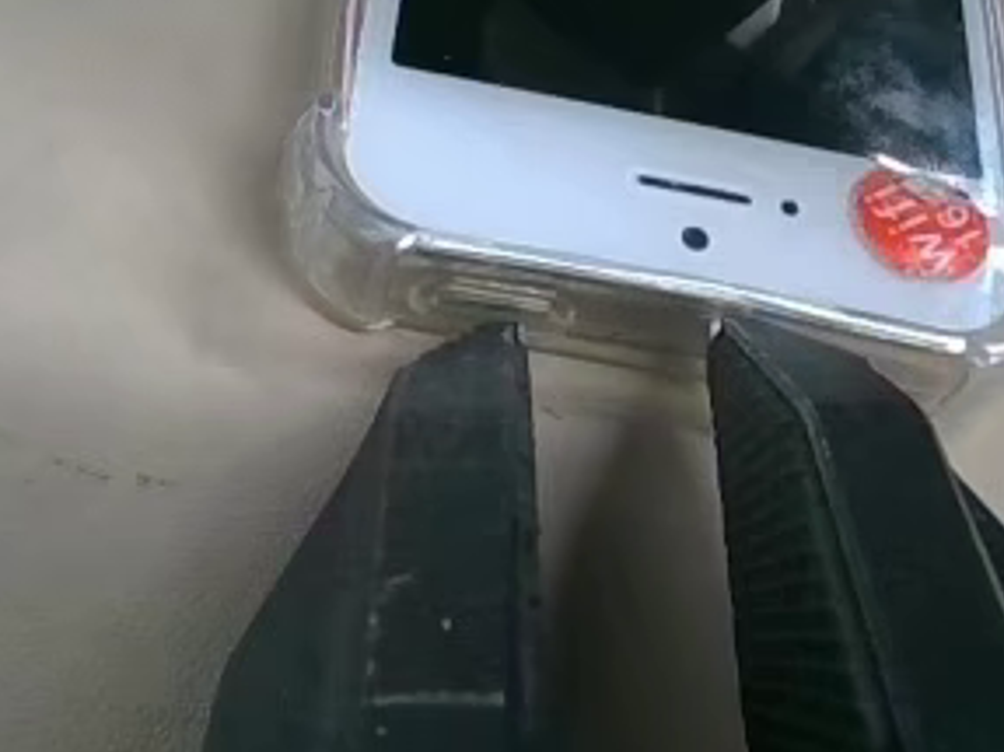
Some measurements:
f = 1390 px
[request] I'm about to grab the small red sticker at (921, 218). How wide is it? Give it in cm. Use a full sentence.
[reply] From the image, the width of the small red sticker at (921, 218) is estimated at 1.1cm.
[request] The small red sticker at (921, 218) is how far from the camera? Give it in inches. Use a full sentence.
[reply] The small red sticker at (921, 218) sits 4.2in from the camera.
